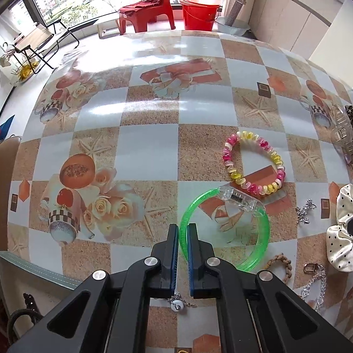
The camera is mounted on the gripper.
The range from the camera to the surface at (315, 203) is 14.9 cm.
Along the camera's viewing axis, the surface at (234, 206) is 15.2 cm out.
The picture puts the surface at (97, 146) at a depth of 17.3 cm.
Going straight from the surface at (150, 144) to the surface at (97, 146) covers 6.3 cm.
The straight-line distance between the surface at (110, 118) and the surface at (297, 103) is 26.0 cm.
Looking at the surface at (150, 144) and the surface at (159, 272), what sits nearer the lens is the surface at (159, 272).
